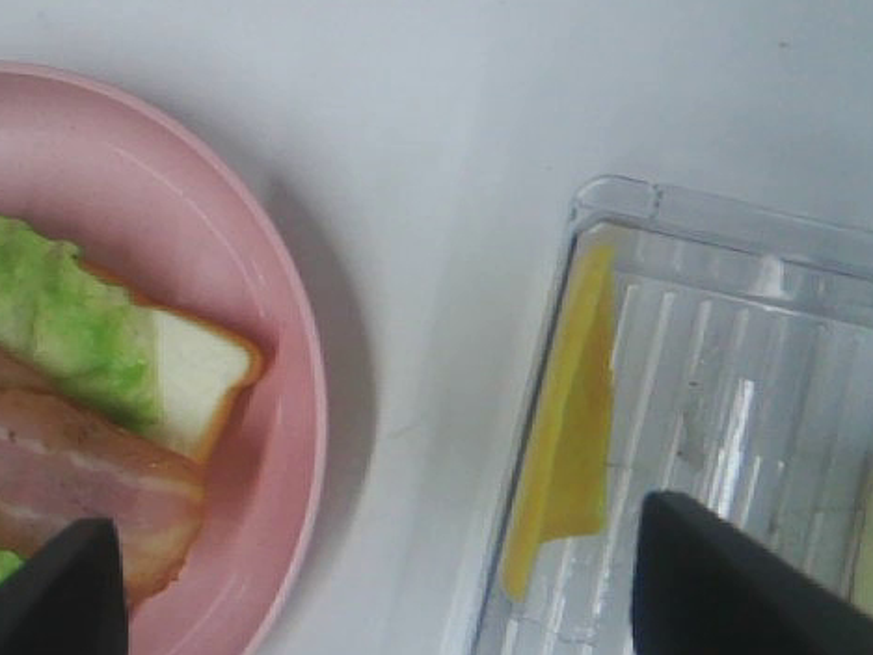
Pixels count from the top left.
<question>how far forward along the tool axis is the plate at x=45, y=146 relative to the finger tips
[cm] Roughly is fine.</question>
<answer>Estimated 19 cm.</answer>
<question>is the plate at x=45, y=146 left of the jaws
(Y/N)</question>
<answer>Y.</answer>
